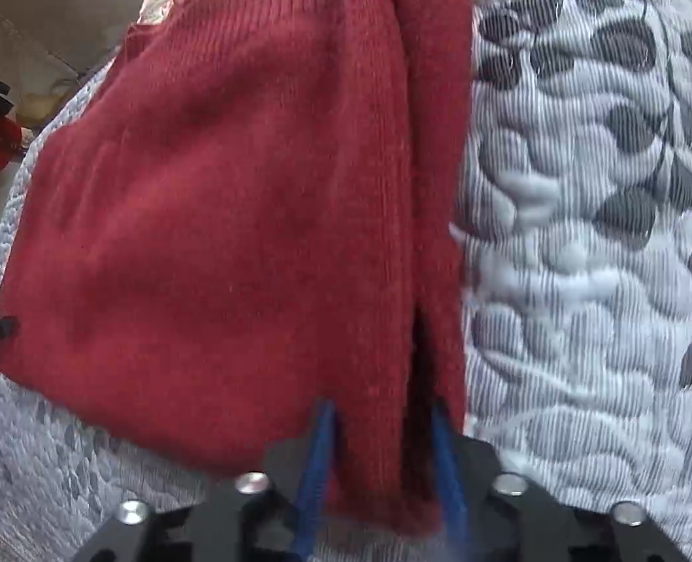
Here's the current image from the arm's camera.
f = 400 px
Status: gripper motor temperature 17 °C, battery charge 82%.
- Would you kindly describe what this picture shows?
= A red knitted garment lies folded on a pale grey quilted cover with a dark leaf-like pattern, with a gripper's two blue-edged jaws at the bottom of the view.
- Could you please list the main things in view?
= Folded garment, quilted cover, gripper jaws
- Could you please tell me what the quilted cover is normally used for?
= Covering a bed
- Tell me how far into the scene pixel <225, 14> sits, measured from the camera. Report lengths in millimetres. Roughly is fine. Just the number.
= 194
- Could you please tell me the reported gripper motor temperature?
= 17 °C
